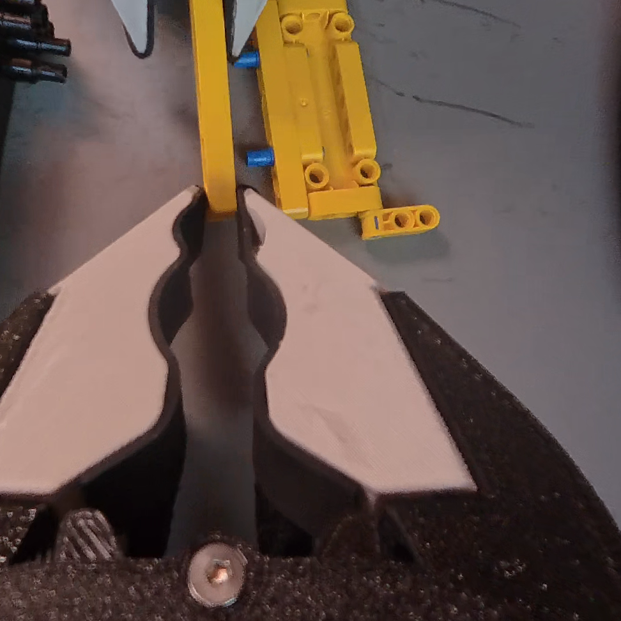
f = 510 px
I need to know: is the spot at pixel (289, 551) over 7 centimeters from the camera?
yes
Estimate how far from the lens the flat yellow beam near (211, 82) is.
around 13.0 centimeters
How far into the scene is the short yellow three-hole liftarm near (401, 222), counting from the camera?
around 16.3 centimeters
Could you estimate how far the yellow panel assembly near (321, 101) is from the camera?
around 15.9 centimeters
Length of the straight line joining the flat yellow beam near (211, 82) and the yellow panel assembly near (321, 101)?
around 4.2 centimeters
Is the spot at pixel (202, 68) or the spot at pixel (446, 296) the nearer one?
the spot at pixel (202, 68)
